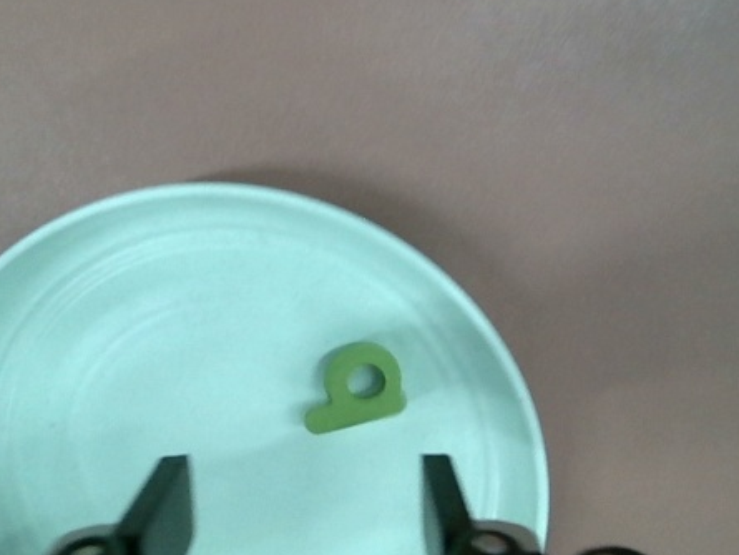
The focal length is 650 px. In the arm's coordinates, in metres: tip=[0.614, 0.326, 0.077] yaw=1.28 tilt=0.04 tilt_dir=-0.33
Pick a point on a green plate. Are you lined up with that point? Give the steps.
Green plate: pixel (65, 346)
Where the gripper would land: (317, 392)
Offset right in the image ≈ -0.084 m
Offset up in the image ≈ 0.019 m
Image right, in the arm's axes = (cos(yaw), sin(yaw)) = (cos(1.28), sin(1.28)) = (0.287, 0.958)
Image up, in the arm's axes = (-sin(yaw), cos(yaw)) = (-0.958, 0.287)
Move = offset right × image right + offset up × image up = -0.084 × (0.287, 0.958) + 0.019 × (-0.958, 0.287) = (-0.042, -0.075) m
New position = tip + move = (0.614, 0.326) + (-0.042, -0.075) = (0.572, 0.251) m
Distance to move = √((-0.042)² + (-0.075)²) = 0.086 m
Lined up (within 0.02 m)? 0.086 ≥ 0.02, so no
